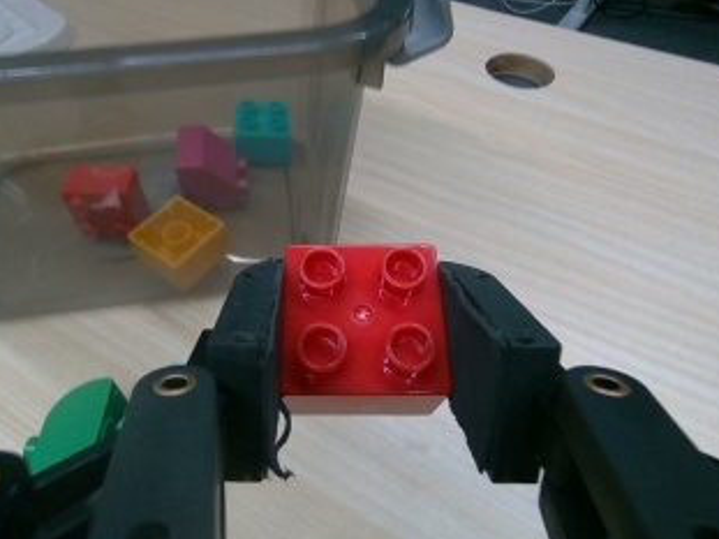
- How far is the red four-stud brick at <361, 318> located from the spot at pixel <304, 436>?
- 118 mm.
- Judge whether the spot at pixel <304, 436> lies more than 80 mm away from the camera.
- Yes.
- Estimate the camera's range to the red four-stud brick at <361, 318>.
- 95 mm.
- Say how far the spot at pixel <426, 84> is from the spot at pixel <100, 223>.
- 261 mm.
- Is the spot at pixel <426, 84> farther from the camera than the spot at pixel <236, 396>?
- Yes.
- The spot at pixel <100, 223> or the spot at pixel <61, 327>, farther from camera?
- The spot at pixel <61, 327>.
